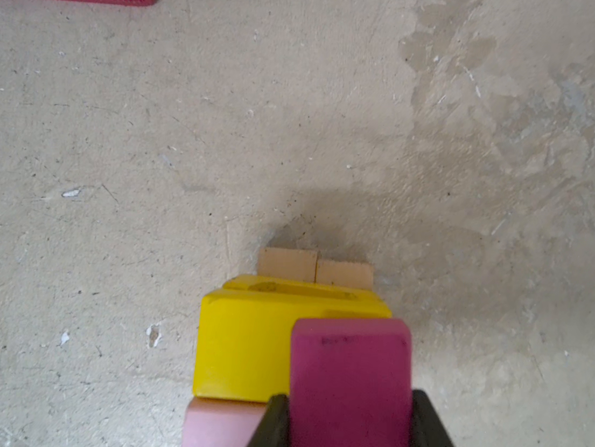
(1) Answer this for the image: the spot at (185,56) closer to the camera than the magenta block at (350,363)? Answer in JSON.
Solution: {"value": false}
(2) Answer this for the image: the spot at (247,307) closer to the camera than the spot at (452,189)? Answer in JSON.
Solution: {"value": true}
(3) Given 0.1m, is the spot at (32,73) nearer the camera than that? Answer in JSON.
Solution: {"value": false}
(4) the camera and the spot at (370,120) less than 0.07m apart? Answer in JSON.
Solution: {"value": false}
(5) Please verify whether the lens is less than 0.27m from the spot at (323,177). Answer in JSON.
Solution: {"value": true}
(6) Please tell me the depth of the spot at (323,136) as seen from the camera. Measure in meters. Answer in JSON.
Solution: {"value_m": 0.172}
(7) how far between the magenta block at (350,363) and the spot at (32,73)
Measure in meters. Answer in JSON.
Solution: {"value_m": 0.190}
